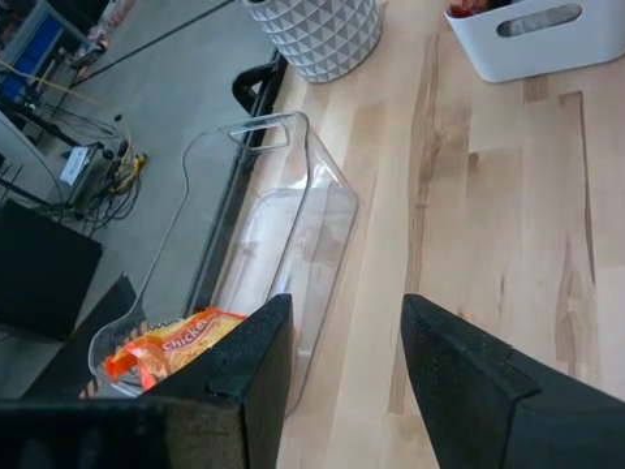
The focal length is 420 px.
Farther one, the surface at (591,327) or the surface at (423,188)?
[A] the surface at (591,327)
[B] the surface at (423,188)
B
Check: the surface at (249,202) nearer than 110 cm to camera?
[A] Yes
[B] No
A
What depth would a depth sensor at the camera report for the surface at (485,239)?
[A] 51.4 cm
[B] 128.6 cm
[C] 81.3 cm
[D] 32.5 cm
D
Which object, the surface at (3,298) or the surface at (59,78), has more distance to the camera?
[A] the surface at (3,298)
[B] the surface at (59,78)
B
From this vantage point, how far off is the surface at (333,142)?
[A] 29.2 cm
[B] 48.0 cm
[C] 78.9 cm
B
